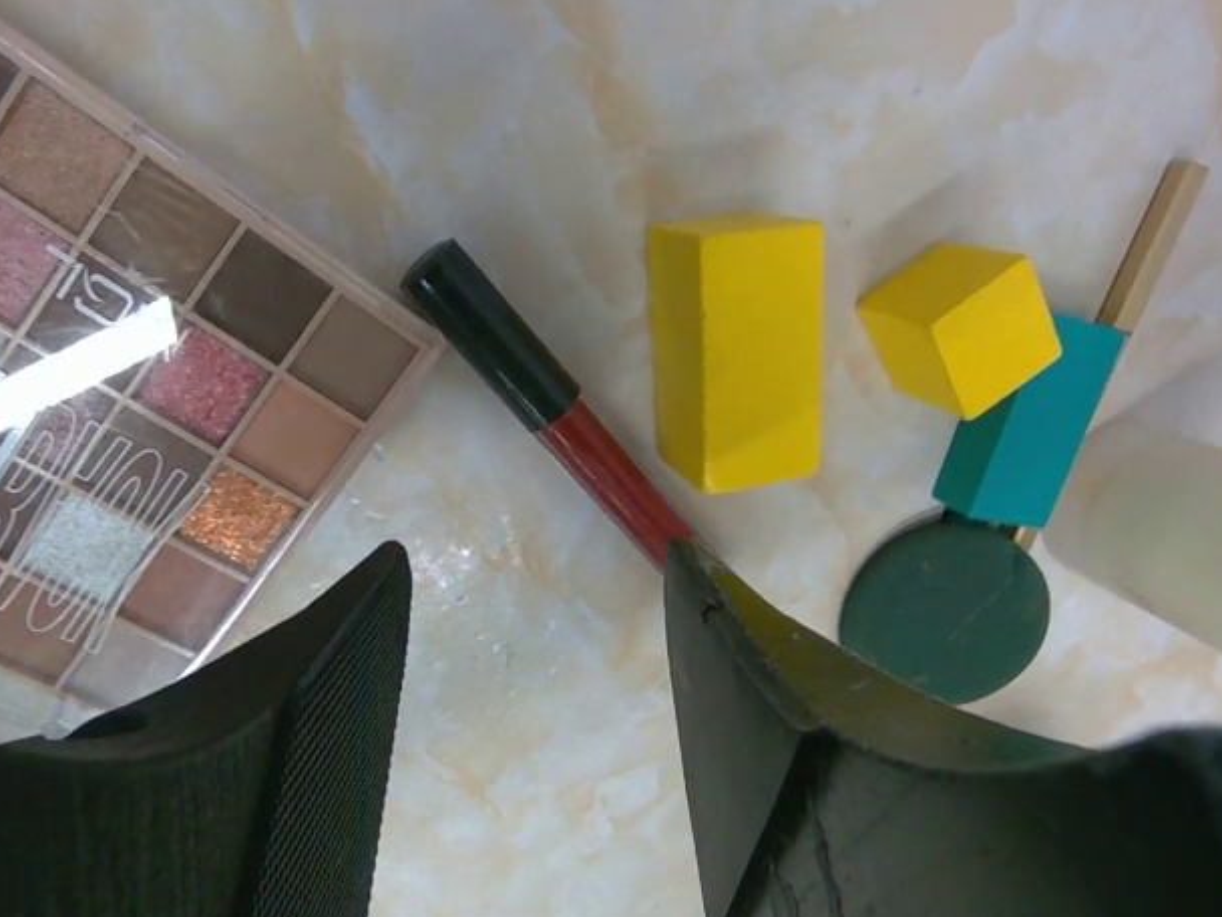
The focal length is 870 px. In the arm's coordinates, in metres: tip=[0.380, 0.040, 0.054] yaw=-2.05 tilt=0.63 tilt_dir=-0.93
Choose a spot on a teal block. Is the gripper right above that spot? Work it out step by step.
Teal block: at (1015, 445)
Spot straight below the gripper: (483, 486)
Error right in the image ≈ 0.123 m
Error up in the image ≈ 0.003 m
Image right, in the arm's axes = (cos(yaw), sin(yaw)) = (cos(-2.05), sin(-2.05)) = (-0.461, -0.887)
Image up, in the arm's axes = (-sin(yaw), cos(yaw)) = (0.887, -0.461)
Move = error right × image right + error up × image up = 0.123 × (-0.461, -0.887) + 0.003 × (0.887, -0.461) = (-0.054, -0.110) m
Goal = tip + move = (0.380, 0.040) + (-0.054, -0.110) = (0.326, -0.070) m
Distance to move = √((-0.054)² + (-0.110)²) = 0.123 m
Lined up (within 0.02 m)? 0.123 ≥ 0.02, so no
